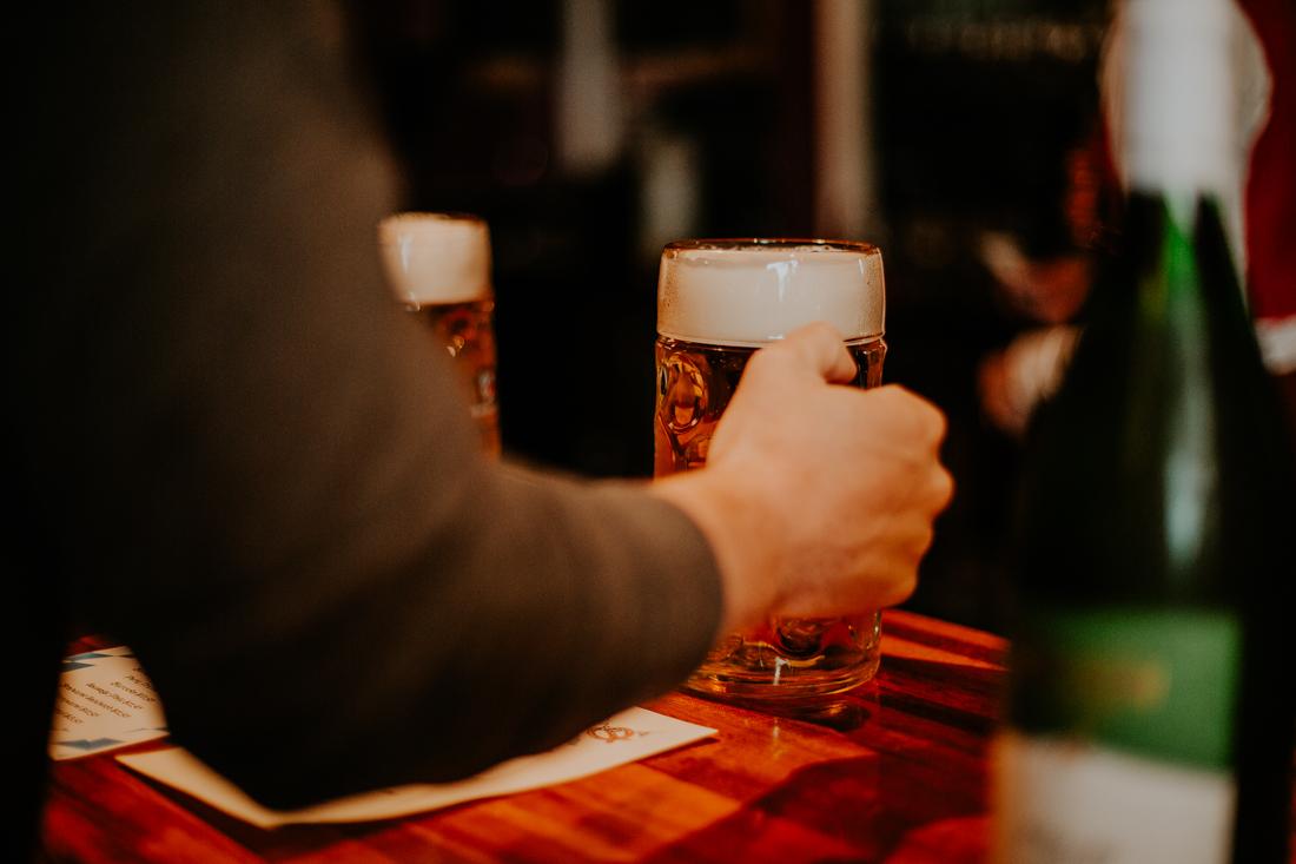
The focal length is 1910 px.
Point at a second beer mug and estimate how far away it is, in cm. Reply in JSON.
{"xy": [700, 391], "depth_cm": 77.3}
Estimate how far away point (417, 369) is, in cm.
54.3
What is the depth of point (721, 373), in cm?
76.5
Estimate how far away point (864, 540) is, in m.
0.651
